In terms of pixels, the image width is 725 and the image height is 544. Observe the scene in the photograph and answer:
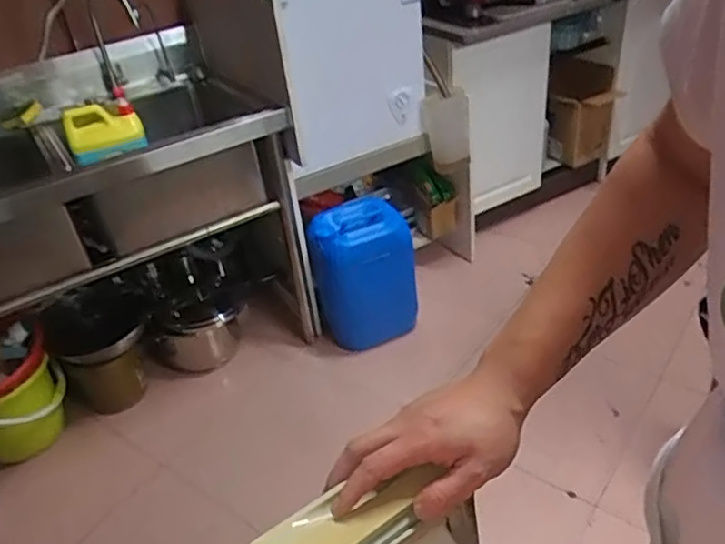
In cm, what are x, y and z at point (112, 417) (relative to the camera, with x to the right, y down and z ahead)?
(-73.6, 42.6, 184.2)

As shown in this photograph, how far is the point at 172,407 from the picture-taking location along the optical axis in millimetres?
1863

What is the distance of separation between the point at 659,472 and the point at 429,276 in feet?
5.226

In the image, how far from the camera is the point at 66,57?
5.964 ft

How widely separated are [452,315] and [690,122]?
5.643 ft

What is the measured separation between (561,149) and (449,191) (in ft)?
2.156

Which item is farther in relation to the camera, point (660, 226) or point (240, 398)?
point (240, 398)

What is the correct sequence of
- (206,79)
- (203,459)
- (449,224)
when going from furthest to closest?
(449,224)
(206,79)
(203,459)

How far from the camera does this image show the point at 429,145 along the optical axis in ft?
6.644

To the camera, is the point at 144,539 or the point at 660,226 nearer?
the point at 660,226

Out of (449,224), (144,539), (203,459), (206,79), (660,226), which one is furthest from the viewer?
(449,224)

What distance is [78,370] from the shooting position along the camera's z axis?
175.5cm

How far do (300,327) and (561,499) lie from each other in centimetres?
94.8

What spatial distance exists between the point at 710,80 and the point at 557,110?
2.108 m

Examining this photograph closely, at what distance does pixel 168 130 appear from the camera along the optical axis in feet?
6.505

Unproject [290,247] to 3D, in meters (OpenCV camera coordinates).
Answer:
(-0.216, -0.072, 1.873)

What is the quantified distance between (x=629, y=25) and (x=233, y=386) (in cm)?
188.7

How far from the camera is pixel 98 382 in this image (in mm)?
1798

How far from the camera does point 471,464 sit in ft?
1.475

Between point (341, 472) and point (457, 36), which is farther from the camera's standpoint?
point (457, 36)

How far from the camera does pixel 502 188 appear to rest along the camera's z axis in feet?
7.463

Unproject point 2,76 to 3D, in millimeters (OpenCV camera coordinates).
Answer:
(-1066, -577, 1854)

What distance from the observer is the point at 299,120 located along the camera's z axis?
1.590 meters
